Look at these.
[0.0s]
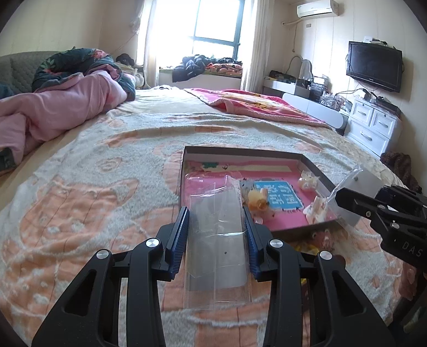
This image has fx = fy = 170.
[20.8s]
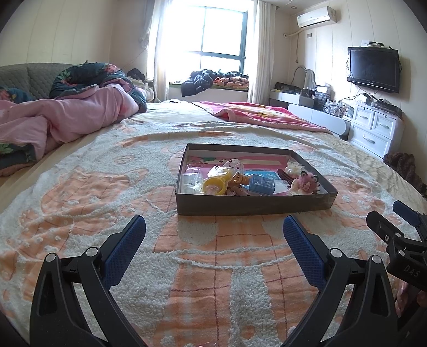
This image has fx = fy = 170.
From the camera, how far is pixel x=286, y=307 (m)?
0.12 metres
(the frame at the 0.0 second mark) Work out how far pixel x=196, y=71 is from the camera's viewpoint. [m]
2.37 metres
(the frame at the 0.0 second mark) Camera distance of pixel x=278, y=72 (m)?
2.57 metres
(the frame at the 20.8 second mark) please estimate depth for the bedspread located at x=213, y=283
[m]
0.15 metres
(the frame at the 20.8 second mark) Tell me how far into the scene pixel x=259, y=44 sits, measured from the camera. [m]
2.23 metres
